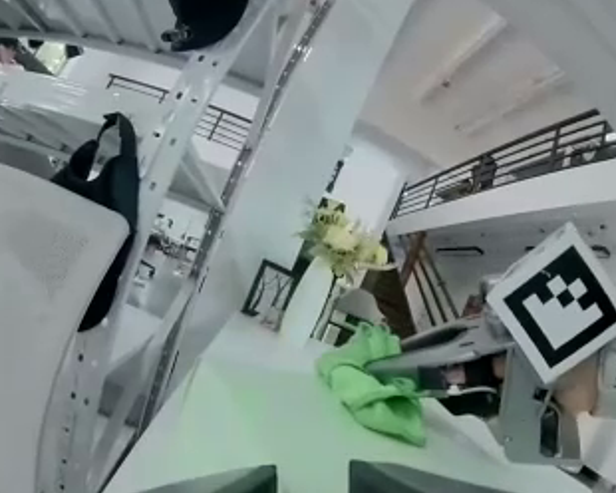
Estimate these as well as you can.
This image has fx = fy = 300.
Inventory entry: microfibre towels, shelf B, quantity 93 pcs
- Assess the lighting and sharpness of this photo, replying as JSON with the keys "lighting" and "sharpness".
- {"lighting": "bright", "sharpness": "somewhat soft"}
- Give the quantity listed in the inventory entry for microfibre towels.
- 93 pcs
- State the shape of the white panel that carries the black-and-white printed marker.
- Flat and square
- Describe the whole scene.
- A wide-angle, tilted view shows a white tabletop with a bright green cloth held by a gripper-like tool and a white vase of pale yellow flowers behind it. Metal shelving with dark items hanging from it stands on the left, and a device with a black-and-white square marker is on the right. In the background is a bright, white-walled interior with an upper level behind dark railings.
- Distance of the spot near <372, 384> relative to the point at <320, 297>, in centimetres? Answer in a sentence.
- The distance separating the point at <320, 297> and the spot near <372, 384> is roughly 42.6 cm.
